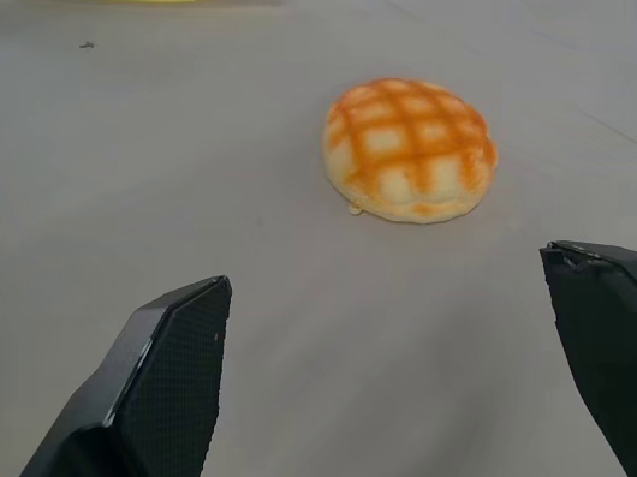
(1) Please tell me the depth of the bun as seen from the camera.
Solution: roughly 21.1 cm
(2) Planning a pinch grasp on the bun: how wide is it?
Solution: roughly 8.5 cm
